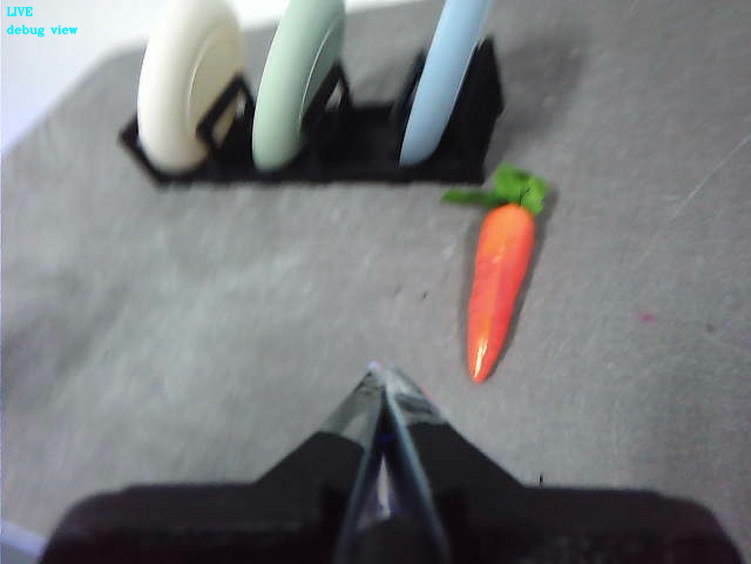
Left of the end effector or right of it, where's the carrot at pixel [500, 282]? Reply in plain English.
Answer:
Confirmed: right.
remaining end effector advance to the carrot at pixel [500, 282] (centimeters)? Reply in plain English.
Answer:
23.6 centimetres from the fingertips.
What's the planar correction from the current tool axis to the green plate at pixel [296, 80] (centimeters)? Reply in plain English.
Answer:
Move the gripper 7.2 centimetres to the left and 6.8 centimetres up.
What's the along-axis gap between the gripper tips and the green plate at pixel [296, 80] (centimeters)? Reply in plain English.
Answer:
Approximately 35.0 centimetres.
